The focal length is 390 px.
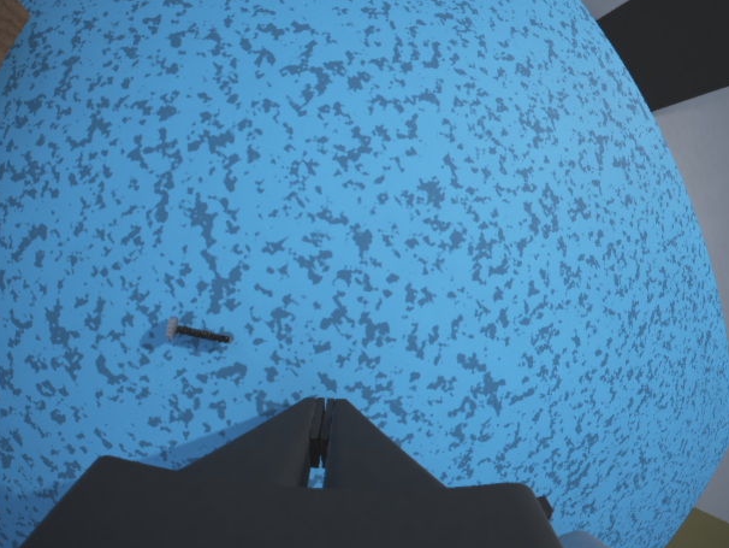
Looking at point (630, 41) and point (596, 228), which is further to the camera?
point (630, 41)

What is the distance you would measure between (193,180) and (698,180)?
2.27 meters

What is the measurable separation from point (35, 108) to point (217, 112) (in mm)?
72

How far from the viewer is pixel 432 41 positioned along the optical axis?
0.13m

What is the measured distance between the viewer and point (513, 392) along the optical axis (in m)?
0.14

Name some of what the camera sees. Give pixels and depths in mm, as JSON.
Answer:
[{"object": "bolt", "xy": [193, 333], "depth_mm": 107}]

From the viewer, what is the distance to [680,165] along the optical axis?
4.503 feet

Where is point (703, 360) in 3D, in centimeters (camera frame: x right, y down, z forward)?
(23.7, 6.1, 19.2)

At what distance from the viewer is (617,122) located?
161 millimetres

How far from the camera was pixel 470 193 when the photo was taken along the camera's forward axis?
136 millimetres

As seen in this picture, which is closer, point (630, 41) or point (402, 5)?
point (402, 5)

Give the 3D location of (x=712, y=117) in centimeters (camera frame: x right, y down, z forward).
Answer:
(213.1, -94.5, 153.2)

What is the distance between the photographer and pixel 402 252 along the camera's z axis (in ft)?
0.42

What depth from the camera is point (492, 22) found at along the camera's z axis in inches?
5.48

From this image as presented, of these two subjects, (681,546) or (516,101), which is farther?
(681,546)

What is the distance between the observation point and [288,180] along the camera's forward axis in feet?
0.39

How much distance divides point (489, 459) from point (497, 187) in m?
0.11

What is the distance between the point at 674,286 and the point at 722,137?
2.63 meters
